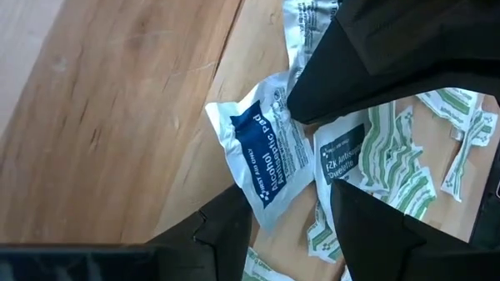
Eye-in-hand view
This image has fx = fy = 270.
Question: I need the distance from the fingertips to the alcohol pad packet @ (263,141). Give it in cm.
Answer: 2.6

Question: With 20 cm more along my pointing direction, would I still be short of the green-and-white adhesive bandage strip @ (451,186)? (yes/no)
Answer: no

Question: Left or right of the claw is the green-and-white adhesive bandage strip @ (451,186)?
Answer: right

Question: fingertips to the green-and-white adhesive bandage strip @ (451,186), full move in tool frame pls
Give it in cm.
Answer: 14.8 to the right; 5.5 down; 11.1 forward

